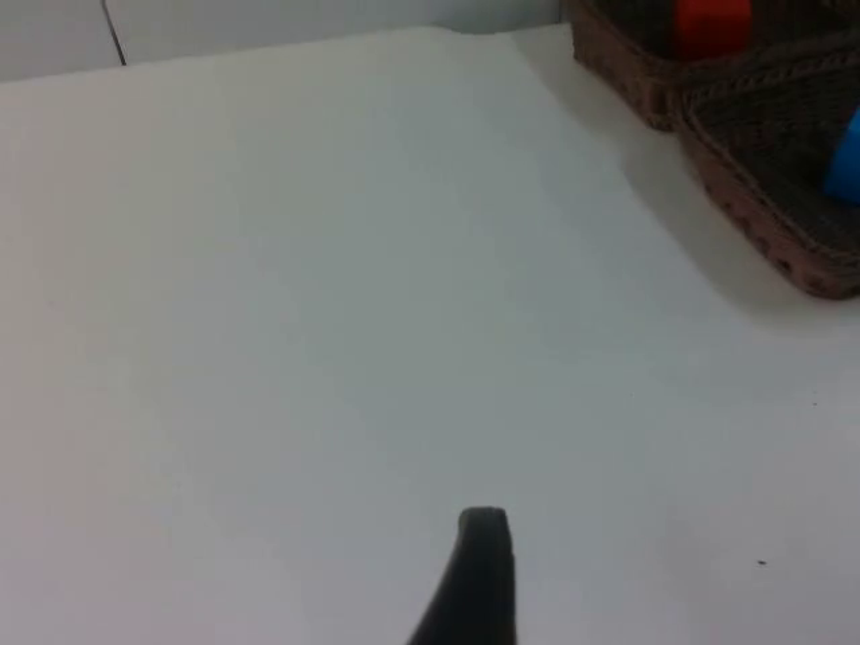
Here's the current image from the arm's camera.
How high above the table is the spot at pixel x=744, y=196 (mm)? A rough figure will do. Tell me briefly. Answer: It's 56 mm up.
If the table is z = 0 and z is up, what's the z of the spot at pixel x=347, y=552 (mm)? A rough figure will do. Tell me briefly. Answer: It's 0 mm up.
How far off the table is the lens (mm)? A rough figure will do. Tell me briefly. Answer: The camera is at 392 mm.
